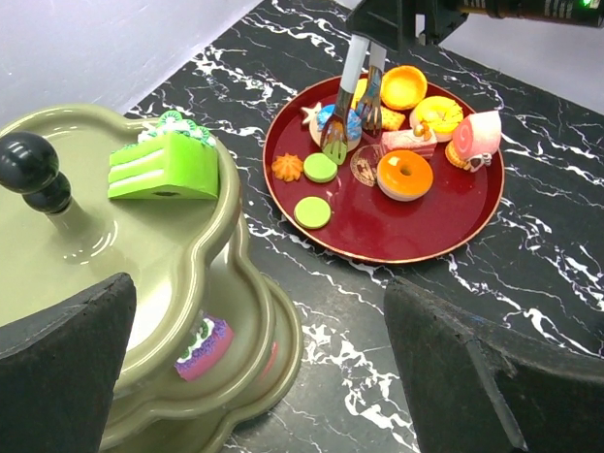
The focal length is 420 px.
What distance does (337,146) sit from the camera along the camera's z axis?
0.544 meters

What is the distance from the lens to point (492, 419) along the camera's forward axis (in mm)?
82

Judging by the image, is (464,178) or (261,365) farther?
(464,178)

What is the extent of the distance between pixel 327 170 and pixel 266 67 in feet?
0.754

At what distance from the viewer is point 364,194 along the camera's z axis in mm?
545

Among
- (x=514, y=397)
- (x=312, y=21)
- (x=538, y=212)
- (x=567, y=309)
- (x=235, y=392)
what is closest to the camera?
(x=514, y=397)

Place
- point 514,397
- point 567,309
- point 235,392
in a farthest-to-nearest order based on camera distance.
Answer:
point 567,309 → point 235,392 → point 514,397

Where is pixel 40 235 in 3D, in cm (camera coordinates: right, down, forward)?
(-15.9, 0.5, 24.0)

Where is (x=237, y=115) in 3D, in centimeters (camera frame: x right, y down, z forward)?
(-9.7, -16.3, 61.5)

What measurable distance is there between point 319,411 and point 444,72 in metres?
0.525

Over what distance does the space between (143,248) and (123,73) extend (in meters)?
0.464

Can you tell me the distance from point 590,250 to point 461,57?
1.130 ft

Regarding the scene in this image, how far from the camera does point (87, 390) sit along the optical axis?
0.105 meters

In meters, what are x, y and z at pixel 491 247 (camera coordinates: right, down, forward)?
(0.223, 0.026, 0.518)

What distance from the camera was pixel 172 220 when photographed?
248mm

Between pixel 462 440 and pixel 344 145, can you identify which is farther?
pixel 344 145

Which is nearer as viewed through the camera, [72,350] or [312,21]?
[72,350]

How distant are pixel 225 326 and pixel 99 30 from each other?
0.462 metres

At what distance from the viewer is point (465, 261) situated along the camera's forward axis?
0.508 meters

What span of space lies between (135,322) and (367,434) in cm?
29.4

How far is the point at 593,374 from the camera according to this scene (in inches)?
2.54

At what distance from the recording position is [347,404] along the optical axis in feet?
1.403

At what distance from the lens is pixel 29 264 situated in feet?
0.758
